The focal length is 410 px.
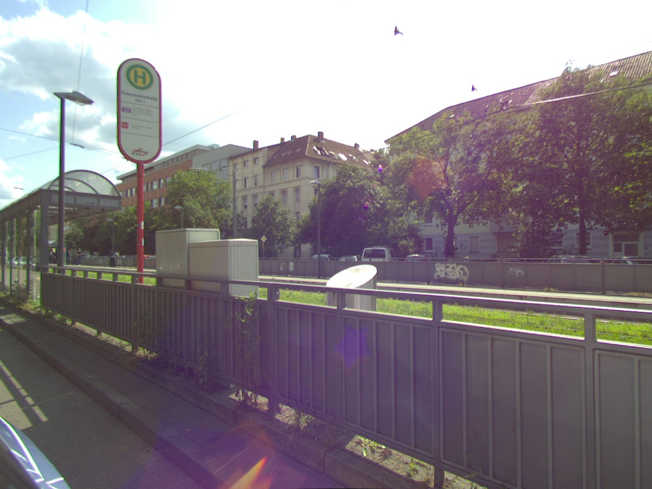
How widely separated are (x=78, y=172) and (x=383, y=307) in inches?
317

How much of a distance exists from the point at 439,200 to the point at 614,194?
33.6 feet

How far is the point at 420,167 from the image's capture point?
26.6 metres

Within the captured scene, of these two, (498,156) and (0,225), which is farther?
(498,156)

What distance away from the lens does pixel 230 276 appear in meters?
3.60

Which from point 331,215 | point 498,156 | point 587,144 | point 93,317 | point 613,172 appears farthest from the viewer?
point 331,215

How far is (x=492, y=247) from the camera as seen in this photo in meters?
39.1

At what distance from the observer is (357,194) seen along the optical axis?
32.9 meters

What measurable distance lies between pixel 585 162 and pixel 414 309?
1498 cm

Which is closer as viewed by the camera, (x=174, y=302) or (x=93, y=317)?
(x=93, y=317)

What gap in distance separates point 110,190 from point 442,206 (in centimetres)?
2182

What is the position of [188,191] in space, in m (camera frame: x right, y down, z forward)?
(-17.31, -6.49, 52.46)

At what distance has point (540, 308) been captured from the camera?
32.8 ft

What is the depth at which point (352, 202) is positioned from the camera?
105 feet

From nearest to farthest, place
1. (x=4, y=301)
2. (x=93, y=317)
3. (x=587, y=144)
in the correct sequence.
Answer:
1. (x=93, y=317)
2. (x=4, y=301)
3. (x=587, y=144)

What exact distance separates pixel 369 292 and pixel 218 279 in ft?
35.4

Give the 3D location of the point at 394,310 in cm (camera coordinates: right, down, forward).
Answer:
(169, 157, 989)

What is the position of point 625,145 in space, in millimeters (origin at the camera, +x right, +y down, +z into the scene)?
(15207, -4886, 19942)

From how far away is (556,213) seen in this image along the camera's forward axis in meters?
20.9

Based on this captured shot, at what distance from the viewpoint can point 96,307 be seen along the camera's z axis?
6.13 metres

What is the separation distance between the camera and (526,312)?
981 cm

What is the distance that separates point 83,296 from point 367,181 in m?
27.7

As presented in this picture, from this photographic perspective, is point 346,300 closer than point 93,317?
No
